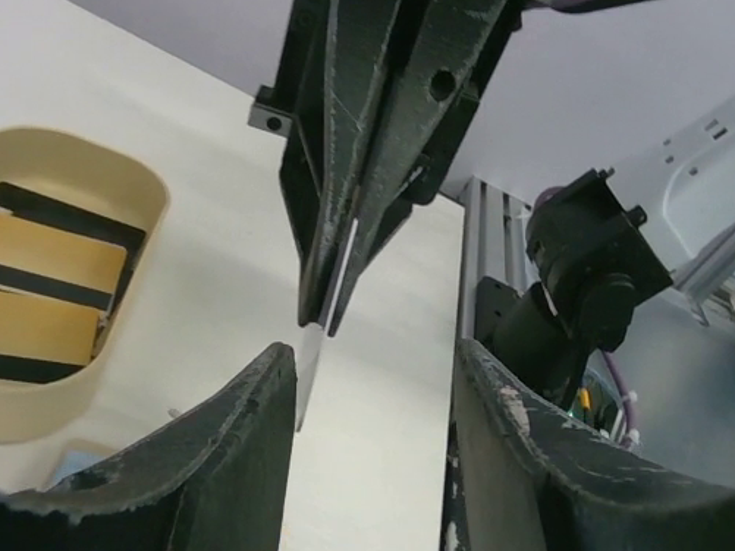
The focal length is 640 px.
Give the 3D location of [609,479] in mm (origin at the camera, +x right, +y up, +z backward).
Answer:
(27, -23, -70)

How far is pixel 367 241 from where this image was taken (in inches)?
7.33

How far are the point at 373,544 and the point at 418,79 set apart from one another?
231 mm

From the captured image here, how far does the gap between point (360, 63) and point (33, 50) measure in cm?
43.9

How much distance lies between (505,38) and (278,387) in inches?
6.21

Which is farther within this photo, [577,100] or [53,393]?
[577,100]

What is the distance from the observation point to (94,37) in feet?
1.88

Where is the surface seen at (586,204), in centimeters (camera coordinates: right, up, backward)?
(14.0, 4.5, -40.2)

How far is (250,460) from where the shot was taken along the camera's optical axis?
91 millimetres

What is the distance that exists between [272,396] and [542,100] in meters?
0.63

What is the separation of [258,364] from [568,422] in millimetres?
60

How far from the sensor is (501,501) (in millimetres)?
86

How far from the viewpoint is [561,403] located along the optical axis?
453 millimetres

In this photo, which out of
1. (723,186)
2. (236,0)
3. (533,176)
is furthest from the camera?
(533,176)

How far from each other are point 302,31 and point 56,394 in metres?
0.17

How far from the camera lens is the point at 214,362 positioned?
1.168ft

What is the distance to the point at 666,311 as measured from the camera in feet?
2.24

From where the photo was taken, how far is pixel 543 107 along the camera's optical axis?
2.214 feet

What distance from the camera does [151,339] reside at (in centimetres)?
34.9

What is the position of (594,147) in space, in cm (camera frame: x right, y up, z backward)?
(25.1, 14.2, -69.2)

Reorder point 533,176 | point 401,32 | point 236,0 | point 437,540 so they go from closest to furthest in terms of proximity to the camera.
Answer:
point 401,32
point 437,540
point 236,0
point 533,176

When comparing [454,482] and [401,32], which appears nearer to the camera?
[401,32]

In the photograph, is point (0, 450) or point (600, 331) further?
point (600, 331)
